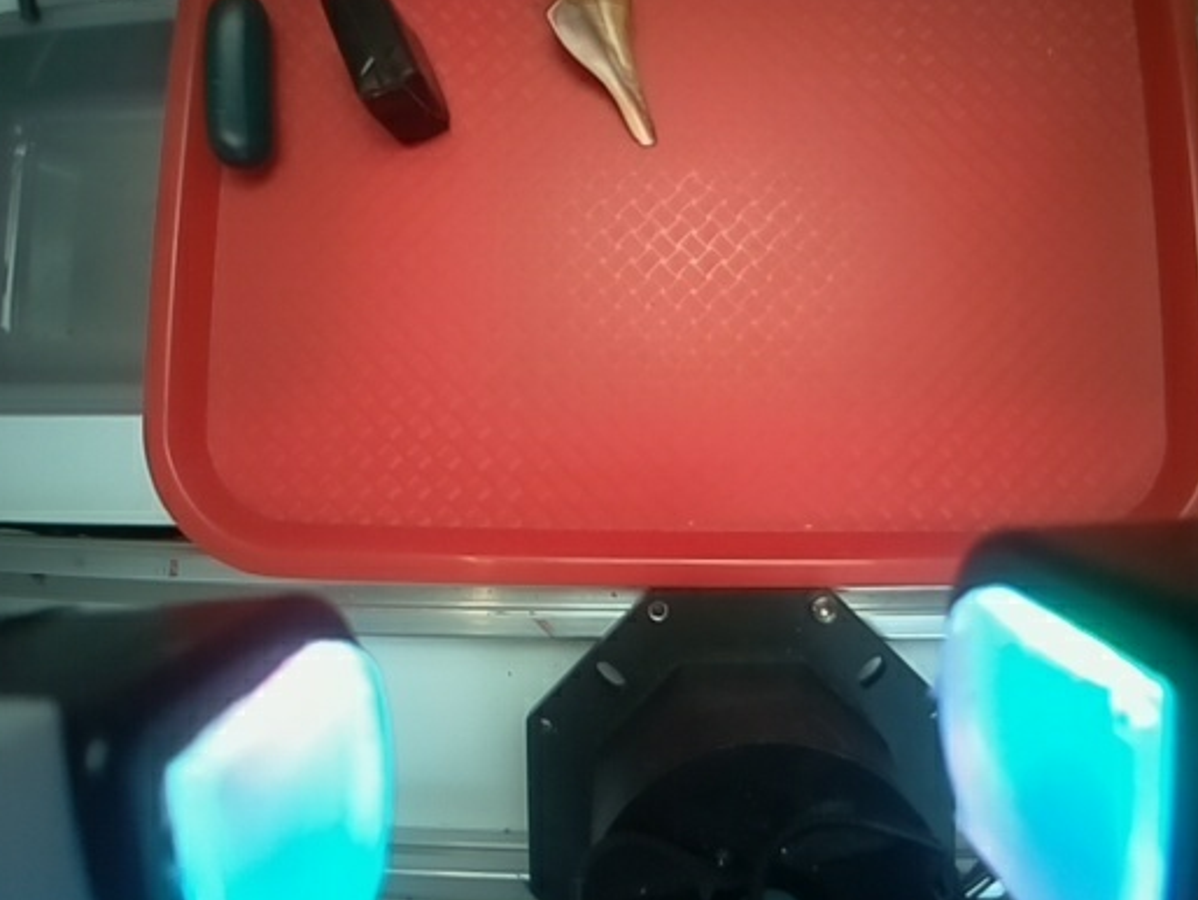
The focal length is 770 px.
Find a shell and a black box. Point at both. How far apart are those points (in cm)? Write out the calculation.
Shell: at (602, 33), depth ~ 28.3 cm
Black box: at (383, 57), depth ~ 25.8 cm
Offset in the image plane ~ 7.5 cm
Depth offset = 28.3 - 25.8 = 2.5 cm
Total distance = sqrt(offset in the image plane**2 + depth offset**2) = sqrt(7.5**2 + 2.5**2) = 7.9 cm
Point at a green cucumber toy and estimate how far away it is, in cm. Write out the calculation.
Pixel: (241, 78)
Edge pixels: (205, 81), (270, 79)
Span in the image = sqrt((270 - 205)**2 + (81 - 79)**2) = 65 px
Real span ~ 2.3 cm
Depth = focal length * real span / span in the image = 770 * 2.3 / 65 = 27.2 cm
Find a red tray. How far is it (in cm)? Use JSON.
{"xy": [686, 411], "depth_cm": 29.1}
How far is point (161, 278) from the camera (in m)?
0.28
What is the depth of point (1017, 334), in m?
0.29
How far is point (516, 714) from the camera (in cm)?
28.1
